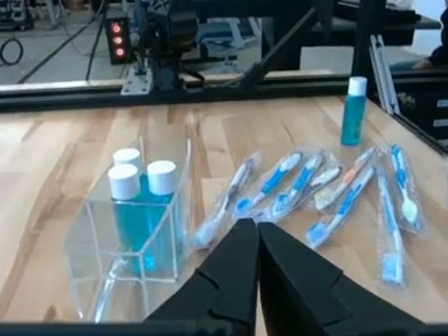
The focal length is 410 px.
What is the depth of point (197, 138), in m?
0.557
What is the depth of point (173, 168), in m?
0.309
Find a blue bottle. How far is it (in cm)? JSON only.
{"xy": [358, 83], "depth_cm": 50.5}
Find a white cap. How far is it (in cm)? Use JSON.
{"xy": [122, 175], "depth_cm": 30.2}
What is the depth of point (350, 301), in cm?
6.4
